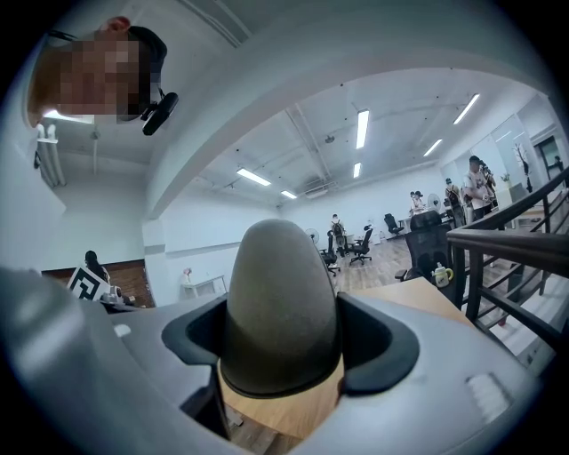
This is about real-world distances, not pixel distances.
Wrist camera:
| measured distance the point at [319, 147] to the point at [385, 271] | 3.58 meters |
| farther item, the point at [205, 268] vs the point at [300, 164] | the point at [300, 164] |
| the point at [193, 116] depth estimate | 1.03 meters |
